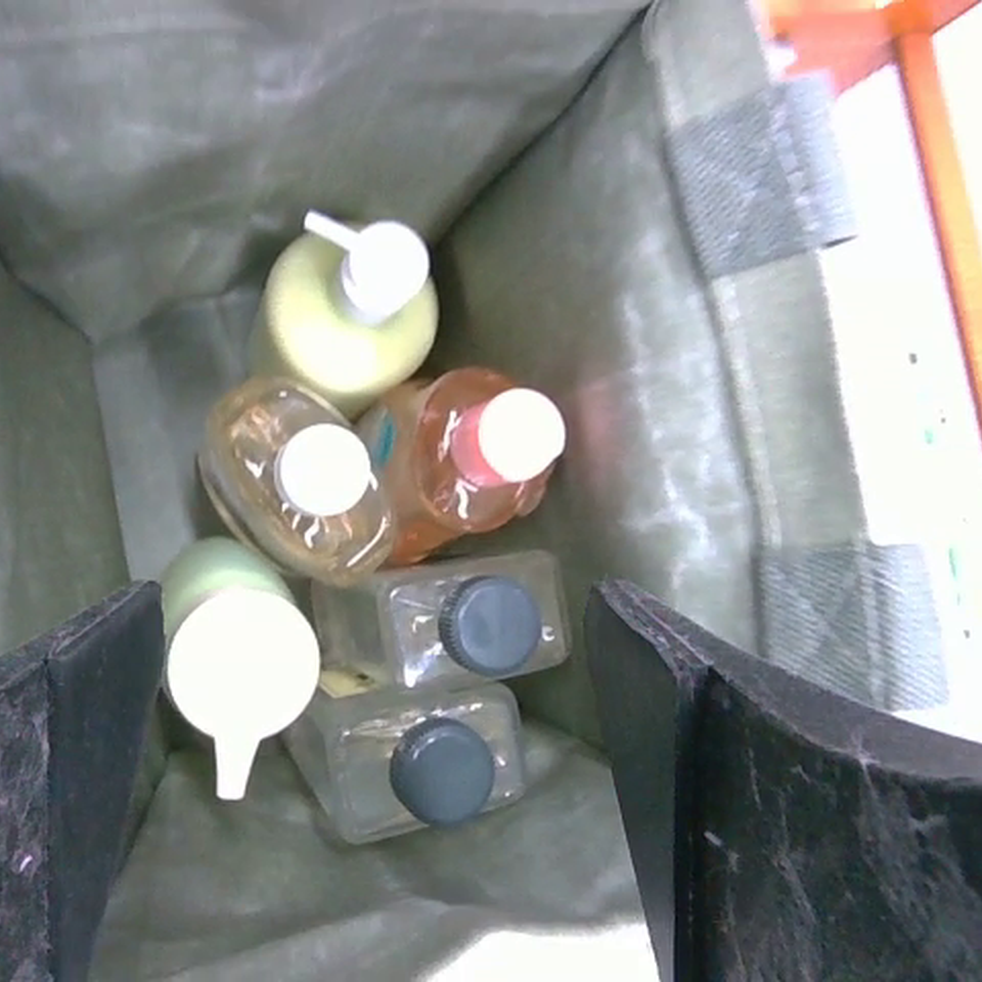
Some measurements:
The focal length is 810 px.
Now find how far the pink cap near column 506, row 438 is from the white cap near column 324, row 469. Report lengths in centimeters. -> 6.2
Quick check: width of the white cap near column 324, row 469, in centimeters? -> 3.2
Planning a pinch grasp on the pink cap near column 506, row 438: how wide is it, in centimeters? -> 4.1
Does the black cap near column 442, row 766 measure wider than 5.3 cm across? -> no
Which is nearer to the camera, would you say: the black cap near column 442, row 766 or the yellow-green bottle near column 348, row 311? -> black cap
